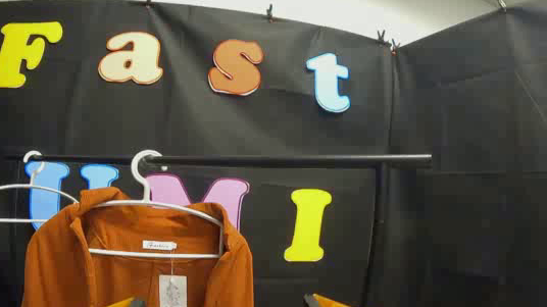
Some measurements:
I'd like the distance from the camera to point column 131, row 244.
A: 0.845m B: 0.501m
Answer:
B
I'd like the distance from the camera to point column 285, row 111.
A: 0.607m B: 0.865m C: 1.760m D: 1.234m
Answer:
D
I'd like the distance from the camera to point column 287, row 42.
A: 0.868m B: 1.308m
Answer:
B
